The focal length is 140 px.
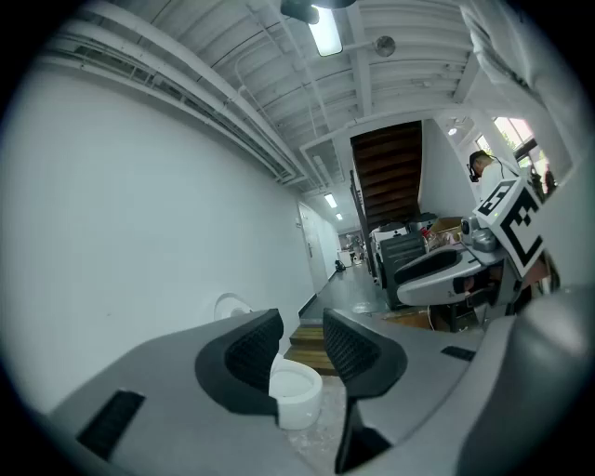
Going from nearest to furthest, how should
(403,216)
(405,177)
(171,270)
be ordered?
(171,270), (405,177), (403,216)

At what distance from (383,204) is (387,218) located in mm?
391

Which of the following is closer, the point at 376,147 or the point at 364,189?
the point at 376,147

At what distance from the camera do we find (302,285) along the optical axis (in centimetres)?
228.4

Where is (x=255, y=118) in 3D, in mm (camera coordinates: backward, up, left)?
(-1092, 1191, 439)

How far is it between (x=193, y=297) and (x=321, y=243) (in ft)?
12.131

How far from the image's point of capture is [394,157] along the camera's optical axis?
79.41 inches

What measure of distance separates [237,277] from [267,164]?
5.152 feet

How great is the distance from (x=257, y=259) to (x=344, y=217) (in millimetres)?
3860

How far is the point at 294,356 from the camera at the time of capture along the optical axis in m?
1.294

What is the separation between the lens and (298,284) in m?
2.180

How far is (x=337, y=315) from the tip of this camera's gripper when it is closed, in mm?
28

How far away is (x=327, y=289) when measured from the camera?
10.292 ft

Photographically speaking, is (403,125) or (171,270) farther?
(403,125)

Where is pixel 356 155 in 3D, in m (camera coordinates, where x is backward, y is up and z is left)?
(-2.095, 1.432, -0.967)

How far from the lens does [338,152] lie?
84.36 inches

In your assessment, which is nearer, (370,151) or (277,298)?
(277,298)

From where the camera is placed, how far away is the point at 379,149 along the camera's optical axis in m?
1.933

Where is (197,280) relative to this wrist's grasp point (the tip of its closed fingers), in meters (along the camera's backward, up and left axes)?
(-0.702, -0.226, 0.704)

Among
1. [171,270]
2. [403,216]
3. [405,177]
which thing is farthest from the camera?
[403,216]

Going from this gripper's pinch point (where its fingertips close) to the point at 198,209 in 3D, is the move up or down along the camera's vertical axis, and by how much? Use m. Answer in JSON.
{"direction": "up", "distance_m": 0.287}

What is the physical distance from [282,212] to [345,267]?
326.0cm

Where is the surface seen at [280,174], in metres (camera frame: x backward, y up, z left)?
(-2.253, 1.112, 0.333)

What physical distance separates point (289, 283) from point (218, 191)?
4.786ft

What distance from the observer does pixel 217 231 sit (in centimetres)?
107.8

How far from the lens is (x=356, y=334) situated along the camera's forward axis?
0.064m

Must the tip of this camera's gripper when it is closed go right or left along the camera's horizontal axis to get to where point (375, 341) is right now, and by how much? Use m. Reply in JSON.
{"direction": "right", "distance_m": 0.027}
